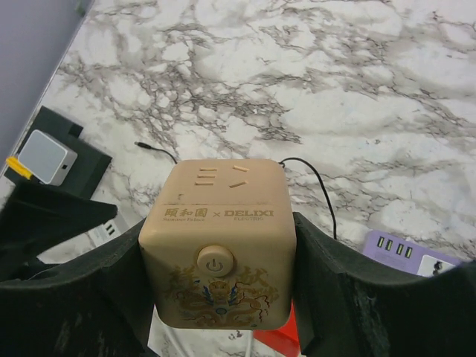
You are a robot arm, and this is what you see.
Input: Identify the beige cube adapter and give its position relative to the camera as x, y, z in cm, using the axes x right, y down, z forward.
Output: (-0.8, 2.0, 10.0)
